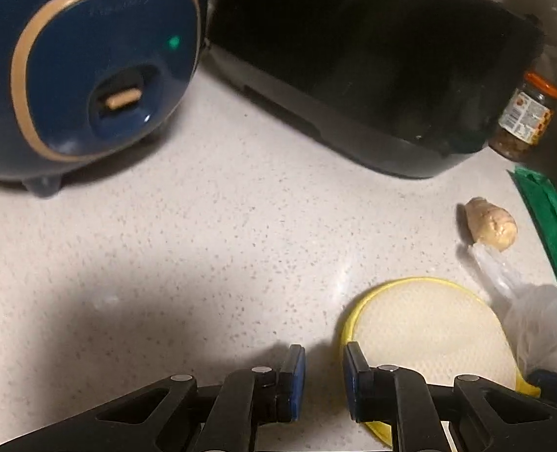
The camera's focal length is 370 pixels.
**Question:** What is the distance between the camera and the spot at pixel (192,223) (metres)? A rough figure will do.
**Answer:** Approx. 0.22 metres

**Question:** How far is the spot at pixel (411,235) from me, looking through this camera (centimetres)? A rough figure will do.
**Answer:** Approx. 25 centimetres

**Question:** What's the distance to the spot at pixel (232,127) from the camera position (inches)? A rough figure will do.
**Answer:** Approx. 12 inches

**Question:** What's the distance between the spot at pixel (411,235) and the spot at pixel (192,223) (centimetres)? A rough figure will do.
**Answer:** Approx. 15 centimetres

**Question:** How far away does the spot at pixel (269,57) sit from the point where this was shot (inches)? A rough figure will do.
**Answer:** Approx. 11 inches

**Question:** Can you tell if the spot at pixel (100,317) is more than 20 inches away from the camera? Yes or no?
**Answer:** No

